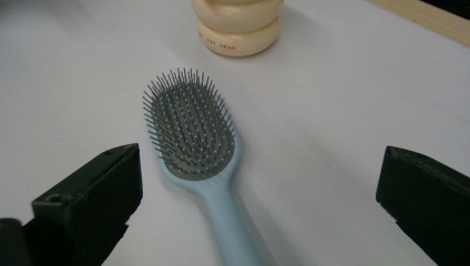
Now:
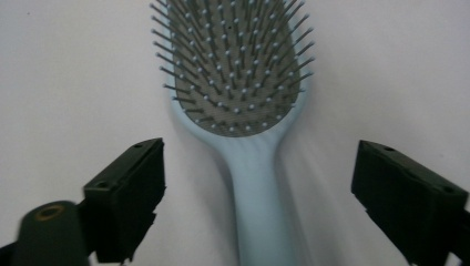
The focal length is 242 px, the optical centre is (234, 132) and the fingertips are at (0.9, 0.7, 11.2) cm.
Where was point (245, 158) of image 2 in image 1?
[211, 191]
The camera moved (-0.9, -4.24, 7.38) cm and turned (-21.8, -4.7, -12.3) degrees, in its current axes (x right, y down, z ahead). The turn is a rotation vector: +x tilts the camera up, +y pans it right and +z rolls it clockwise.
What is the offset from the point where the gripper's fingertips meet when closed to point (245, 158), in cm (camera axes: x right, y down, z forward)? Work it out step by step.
In image 1: (211, 191)
Lens distortion: small
Without the rotation = (211, 191) rotated by (21.8, 4.7, 12.3) degrees = (229, 94)
Shift in y = 94 - 158 = -64 px
Pixels from centre = 94 - 132 = -38 px
Depth = (focal length * move down - pixels from centre * move ahead) / shift = (242 * (-4.24) - (-38) * 7.38) / (-64) = (-1026.08 - (-280.44)) / (-64) = -745.64 / (-64) = 11.7 cm
Right of the camera = (x - centre x) * depth / focal length = (245 - 234) * 11.7 / 242 = 0.5 cm
Down from the camera = (y - centre y) * depth / focal length = (158 - 132) * 11.7 / 242 = 1.3 cm
From the fingertips = (right, down, depth) - fingertips = (0.5, 1.3, 11.7) - (0.9, 0.7, 11.2) = (-0.4, 0.6, 0.5) cm
Would the fingertips close on that exact spot? yes
